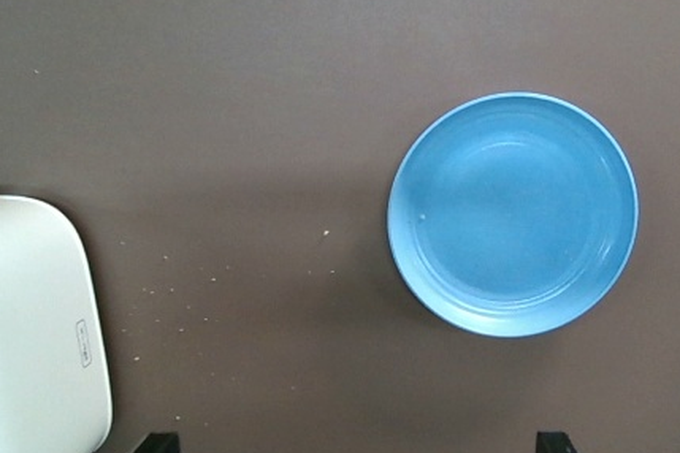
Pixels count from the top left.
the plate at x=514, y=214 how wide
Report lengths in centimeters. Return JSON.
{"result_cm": 19.8}

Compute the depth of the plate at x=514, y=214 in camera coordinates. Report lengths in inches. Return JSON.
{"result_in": 19.9}

